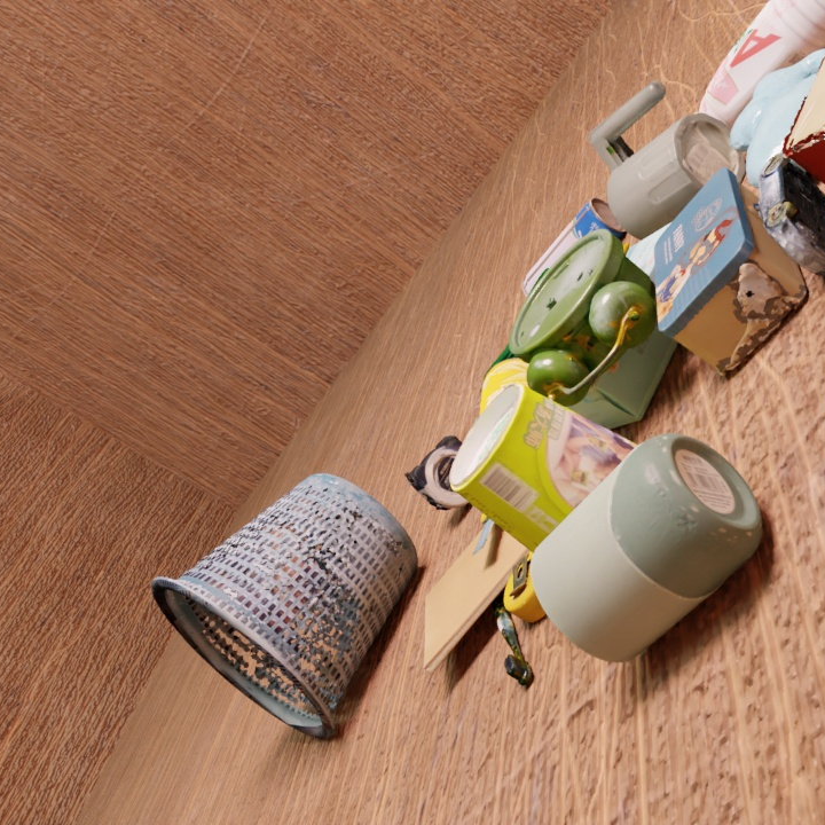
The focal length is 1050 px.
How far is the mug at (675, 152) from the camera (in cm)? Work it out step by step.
Endpoints: (609, 210), (728, 129)
Actual span ≈ 13.0 cm
Span in the image = √((728 − 609)² + (210 − 129)²) = 144 px
Depth = focal length × actual span ÷ span in the image = 1050 × 13.0 ÷ 144 = 94.8 cm
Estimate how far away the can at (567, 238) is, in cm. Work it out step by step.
Endpoints: (521, 285), (618, 226)
Actual span ≈ 12.9 cm
Span in the image = √((618 − 521)² + (285 − 226)²) = 114 px
Depth = focal length × actual span ÷ span in the image = 1050 × 12.9 ÷ 114 = 118.8 cm
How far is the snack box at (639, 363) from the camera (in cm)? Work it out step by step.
Endpoints: (658, 233), (598, 424)
Actual span ≈ 16.1 cm
Span in the image = √((658 − 598)² + (424 − 233)²) = 200 px
Depth = focal length × actual span ÷ span in the image = 1050 × 16.1 ÷ 200 = 84.5 cm
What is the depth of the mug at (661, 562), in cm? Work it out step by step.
Endpoints: (562, 633), (731, 464)
Actual span ≈ 13.0 cm
Span in the image = √((731 − 562)² + (633 − 464)²) = 239 px
Depth = focal length × actual span ÷ span in the image = 1050 × 13.0 ÷ 239 = 57.1 cm
